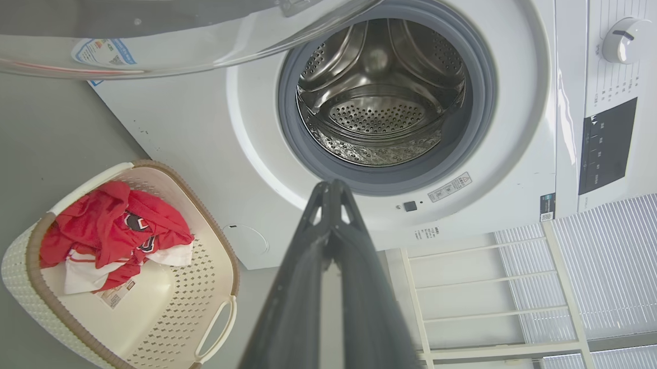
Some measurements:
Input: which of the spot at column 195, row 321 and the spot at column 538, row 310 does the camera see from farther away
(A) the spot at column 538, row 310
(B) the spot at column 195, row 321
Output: (A)
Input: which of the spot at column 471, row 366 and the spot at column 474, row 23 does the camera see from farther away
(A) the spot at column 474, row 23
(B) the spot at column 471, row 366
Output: (B)
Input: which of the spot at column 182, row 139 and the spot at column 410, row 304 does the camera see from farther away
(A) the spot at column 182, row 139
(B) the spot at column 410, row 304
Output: (B)
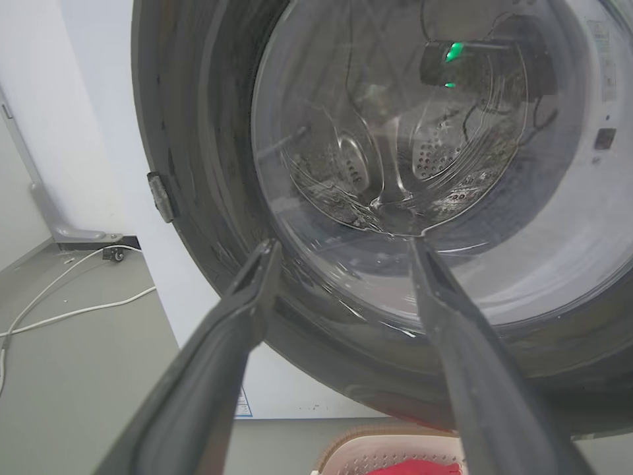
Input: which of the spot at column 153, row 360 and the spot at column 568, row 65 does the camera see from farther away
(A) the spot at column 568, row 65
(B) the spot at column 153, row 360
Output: (B)
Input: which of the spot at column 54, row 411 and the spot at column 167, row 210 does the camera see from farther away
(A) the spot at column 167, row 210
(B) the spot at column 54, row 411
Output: (B)
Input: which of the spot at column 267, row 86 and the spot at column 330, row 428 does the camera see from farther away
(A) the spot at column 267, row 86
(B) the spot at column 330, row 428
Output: (B)
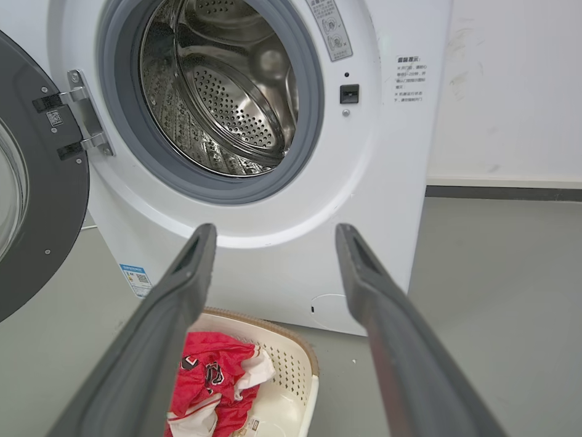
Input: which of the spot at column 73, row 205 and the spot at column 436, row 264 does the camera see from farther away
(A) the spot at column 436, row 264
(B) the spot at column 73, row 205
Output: (A)
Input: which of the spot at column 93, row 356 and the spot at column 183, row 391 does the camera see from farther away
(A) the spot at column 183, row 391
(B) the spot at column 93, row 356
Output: (B)
